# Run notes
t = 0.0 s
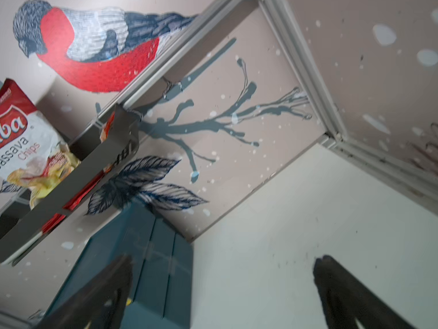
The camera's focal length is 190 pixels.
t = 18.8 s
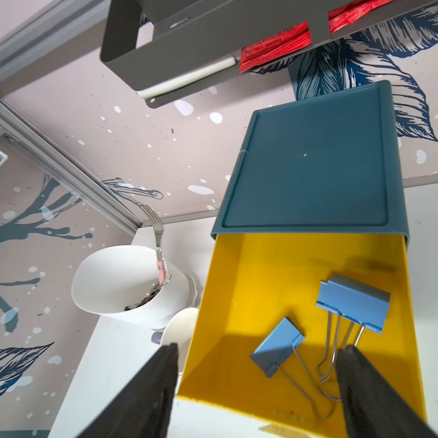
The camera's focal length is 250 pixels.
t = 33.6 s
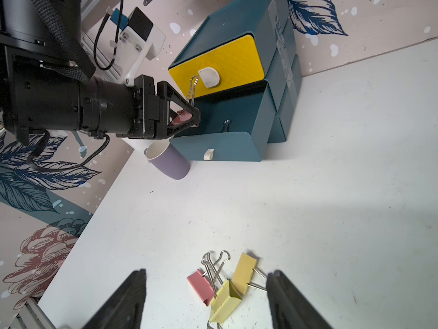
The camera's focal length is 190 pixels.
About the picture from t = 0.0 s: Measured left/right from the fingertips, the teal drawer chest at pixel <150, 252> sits 0.17 metres to the left.
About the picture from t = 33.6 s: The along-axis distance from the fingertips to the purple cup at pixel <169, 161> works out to 0.38 metres.
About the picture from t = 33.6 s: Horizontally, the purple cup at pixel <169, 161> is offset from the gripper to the left.
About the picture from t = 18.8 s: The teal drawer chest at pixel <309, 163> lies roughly 0.21 metres from the fingertips.
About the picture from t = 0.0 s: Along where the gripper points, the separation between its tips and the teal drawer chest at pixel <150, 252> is 0.24 metres.
